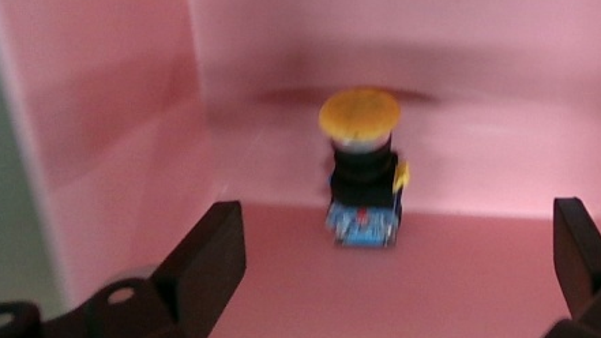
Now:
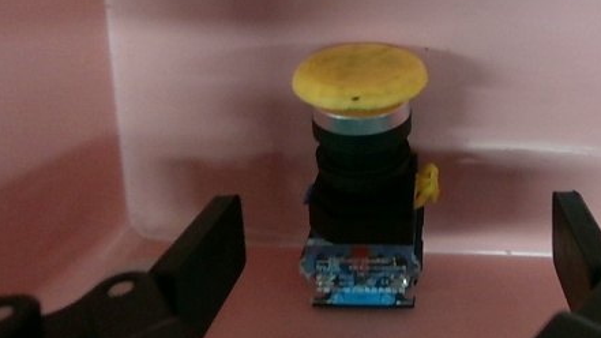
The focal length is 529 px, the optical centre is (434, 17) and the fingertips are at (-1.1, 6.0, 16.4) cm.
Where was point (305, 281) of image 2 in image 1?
[329, 231]
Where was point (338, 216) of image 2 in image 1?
[347, 193]
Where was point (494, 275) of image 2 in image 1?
[446, 226]
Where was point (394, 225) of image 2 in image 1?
[380, 200]
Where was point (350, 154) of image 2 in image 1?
[354, 162]
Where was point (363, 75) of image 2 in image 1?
[360, 117]
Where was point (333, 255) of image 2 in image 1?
[345, 215]
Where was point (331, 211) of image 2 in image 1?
[343, 191]
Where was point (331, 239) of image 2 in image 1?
[344, 203]
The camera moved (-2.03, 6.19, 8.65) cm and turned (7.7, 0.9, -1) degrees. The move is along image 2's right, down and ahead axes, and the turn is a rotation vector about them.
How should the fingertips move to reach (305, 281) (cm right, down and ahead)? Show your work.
Match in image 1: (329, 231)
Lens distortion: small
Without the rotation = (329, 231) rotated by (-7.7, -0.9, 1) degrees = (308, 318)
Shift in y = 318 − 281 = 37 px
Pixels from centre = 318 − 17 = 301 px
Depth = (focal length × move down − pixels from centre × move ahead) / shift = (529 × 6.19 − 301 × 8.65) / 37 = (3274.51 − 2603.65) / 37 = 670.86 / 37 = 18.1 cm
Right of the camera = (x − centre x) × depth / focal length = (305 − 434) × 18.1 / 529 = -4.4 cm
Down from the camera = (y − centre y) × depth / focal length = (281 − 17) × 18.1 / 529 = 9.0 cm
From the fingertips = (right, down, depth) − fingertips = (-4.4, 9.0, 18.1) − (-1.1, 6.0, 16.4) = (-3.3, 3.0, 1.7) cm
Would the fingertips close on that exact spot? no
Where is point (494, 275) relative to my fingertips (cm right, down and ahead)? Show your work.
Match in image 1: (446, 226)
Lens distortion: small
Without the rotation = (446, 226) rotated by (-7.7, -0.9, 1) degrees = (434, 313)
Shift in x = 434 − 494 = -60 px
Pixels from centre = 434 − 434 = 0 px
Depth = (focal length × move right − pixels from centre × move ahead) / shift = (529 × (-2.03) − 0 × 8.65) / (-60) = (-1073.87 − 0) / (-60) = -1073.87 / (-60) = 17.9 cm
Right of the camera = (x − centre x) × depth / focal length = (494 − 434) × 17.9 / 529 = 2.0 cm
Down from the camera = (y − centre y) × depth / focal length = (275 − 17) × 17.9 / 529 = 8.7 cm
From the fingertips = (right, down, depth) − fingertips = (2.0, 8.7, 17.9) − (-1.1, 6.0, 16.4) = (3.1, 2.7, 1.5) cm
Would the fingertips close on that exact spot? no
